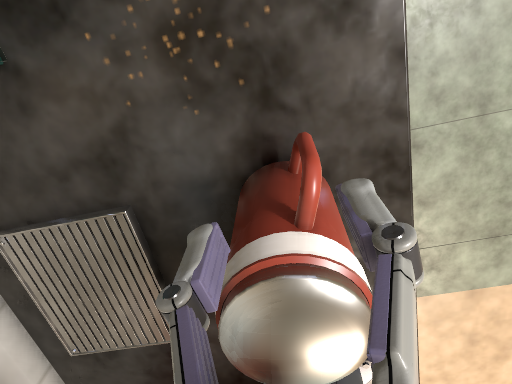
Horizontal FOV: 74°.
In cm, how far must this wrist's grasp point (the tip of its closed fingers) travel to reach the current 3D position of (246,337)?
14.1

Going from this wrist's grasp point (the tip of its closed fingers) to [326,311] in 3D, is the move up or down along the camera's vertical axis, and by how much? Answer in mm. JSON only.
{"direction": "down", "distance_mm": 62}

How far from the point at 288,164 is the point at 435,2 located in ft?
3.37

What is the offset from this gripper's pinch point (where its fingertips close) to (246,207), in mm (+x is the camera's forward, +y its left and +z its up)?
(215, 19, 1)

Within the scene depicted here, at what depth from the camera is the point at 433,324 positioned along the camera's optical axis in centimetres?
167.4

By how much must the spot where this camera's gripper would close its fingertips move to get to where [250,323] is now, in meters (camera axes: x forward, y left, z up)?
(0.105, 0.013, -0.073)

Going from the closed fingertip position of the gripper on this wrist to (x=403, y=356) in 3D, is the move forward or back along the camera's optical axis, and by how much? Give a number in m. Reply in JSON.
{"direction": "back", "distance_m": 0.061}

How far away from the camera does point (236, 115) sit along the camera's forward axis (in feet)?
1.28

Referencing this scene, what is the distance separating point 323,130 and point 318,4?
13.0cm

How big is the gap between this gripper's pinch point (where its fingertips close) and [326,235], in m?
0.15

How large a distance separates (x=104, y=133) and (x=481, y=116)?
130.2cm

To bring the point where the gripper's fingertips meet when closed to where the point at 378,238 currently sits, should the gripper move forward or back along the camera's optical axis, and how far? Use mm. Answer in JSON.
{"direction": "back", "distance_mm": 33}

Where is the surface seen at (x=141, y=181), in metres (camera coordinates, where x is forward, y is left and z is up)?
(0.433, 0.146, 0.013)

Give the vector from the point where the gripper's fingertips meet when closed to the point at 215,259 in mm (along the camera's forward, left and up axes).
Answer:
(0, 25, -8)

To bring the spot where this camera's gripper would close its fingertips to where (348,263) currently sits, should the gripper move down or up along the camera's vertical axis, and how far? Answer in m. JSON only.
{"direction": "down", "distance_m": 0.035}

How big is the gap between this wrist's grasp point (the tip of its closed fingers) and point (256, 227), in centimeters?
16.3

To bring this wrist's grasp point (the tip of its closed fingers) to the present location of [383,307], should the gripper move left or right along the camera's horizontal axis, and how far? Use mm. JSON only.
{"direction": "right", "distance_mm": 19}

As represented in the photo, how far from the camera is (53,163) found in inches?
16.80

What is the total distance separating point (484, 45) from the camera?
1120mm

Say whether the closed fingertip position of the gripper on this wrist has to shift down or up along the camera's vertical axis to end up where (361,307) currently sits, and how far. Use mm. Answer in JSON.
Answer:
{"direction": "down", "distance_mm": 61}
